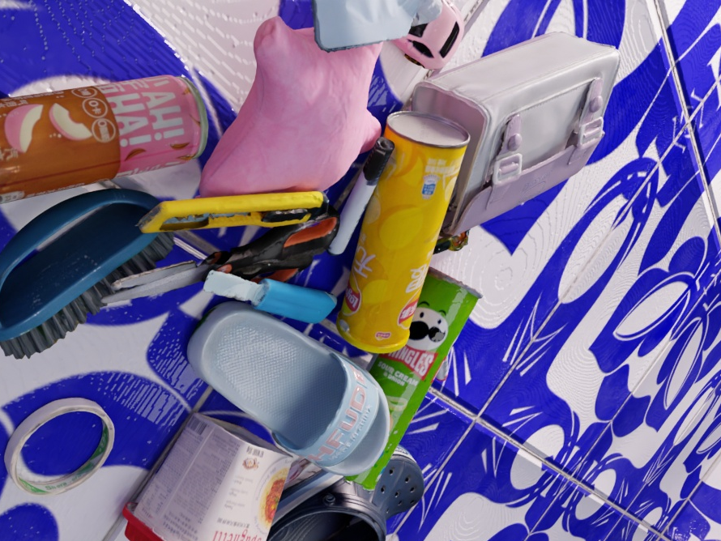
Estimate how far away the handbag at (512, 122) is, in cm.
70.0
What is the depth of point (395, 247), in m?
0.625
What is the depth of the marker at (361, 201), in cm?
62.6
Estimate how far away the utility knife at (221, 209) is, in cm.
51.0
